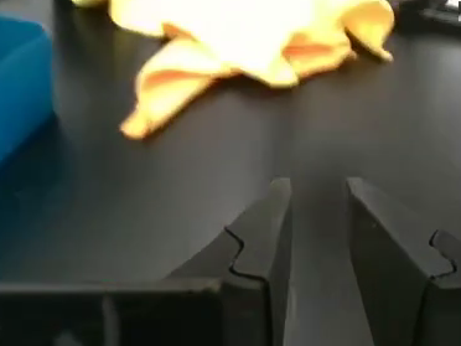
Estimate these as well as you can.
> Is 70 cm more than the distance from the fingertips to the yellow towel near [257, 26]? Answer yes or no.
yes
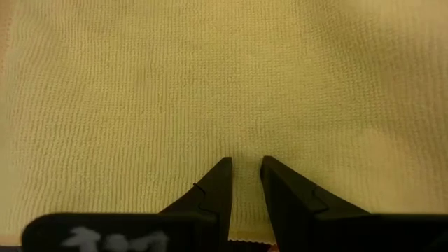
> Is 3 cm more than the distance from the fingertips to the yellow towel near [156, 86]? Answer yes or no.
no
